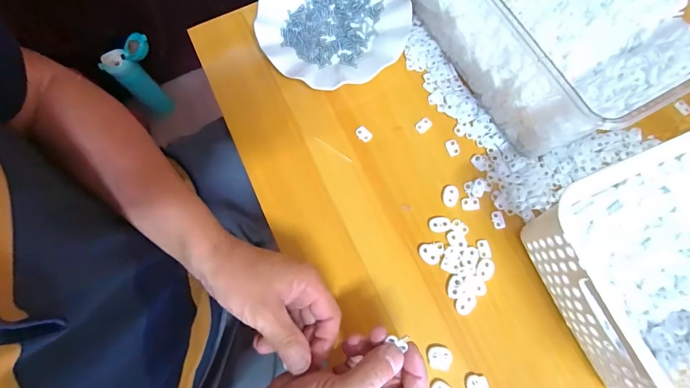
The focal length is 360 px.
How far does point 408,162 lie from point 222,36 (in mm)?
282

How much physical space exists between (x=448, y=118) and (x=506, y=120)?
0.205ft

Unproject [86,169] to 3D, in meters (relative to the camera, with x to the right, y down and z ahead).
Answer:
(-0.224, -0.021, 0.308)

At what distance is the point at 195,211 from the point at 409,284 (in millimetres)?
220

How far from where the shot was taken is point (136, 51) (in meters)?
0.77

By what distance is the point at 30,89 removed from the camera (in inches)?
11.89

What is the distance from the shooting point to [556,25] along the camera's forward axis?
0.38 m

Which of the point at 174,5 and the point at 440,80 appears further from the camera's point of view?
the point at 174,5

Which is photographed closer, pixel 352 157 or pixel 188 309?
pixel 188 309

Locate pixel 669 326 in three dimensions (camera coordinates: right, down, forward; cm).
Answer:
(30.3, 12.4, 33.3)

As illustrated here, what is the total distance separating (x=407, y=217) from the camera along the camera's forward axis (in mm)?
383

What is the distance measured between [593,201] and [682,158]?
10.4 cm

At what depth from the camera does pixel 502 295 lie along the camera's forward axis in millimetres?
373

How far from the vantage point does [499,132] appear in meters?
0.40

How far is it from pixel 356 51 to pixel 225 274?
0.30m

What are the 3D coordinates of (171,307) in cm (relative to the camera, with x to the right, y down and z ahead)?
(-15.5, 10.2, 31.8)

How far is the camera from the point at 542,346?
358 mm

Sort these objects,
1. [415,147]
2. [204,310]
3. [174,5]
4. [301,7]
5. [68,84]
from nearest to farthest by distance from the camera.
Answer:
[68,84], [204,310], [415,147], [301,7], [174,5]

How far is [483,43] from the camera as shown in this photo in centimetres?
37.5

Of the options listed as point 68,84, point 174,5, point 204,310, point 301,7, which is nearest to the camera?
point 68,84

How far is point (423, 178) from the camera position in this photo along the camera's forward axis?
1.288ft

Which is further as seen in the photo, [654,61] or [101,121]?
[654,61]

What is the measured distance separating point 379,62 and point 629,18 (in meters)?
0.28
